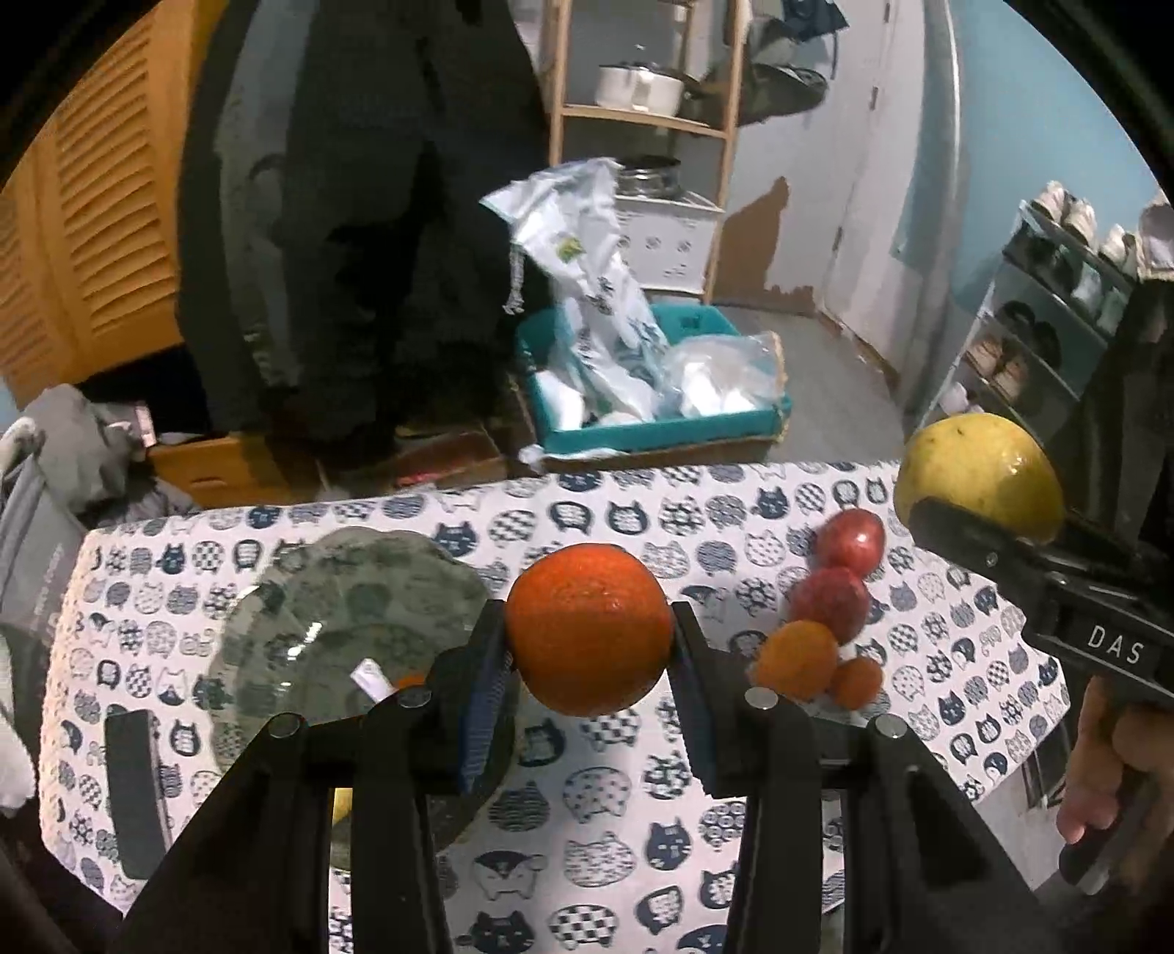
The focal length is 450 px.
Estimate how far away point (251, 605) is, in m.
0.30
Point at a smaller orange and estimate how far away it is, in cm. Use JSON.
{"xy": [797, 664], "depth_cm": 27.0}
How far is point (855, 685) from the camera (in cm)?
28.0
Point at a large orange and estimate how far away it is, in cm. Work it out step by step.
Pixel: (588, 617)
Endpoints: (515, 658), (665, 600)
Span in the image = sqrt((665 - 515)^2 + (658 - 600)^2) = 161 px
Actual span: about 3.8 cm
Distance = focal length * actual span / span in the image = 450 * 3.8 / 161 = 10.6 cm
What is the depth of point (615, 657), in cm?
9.6
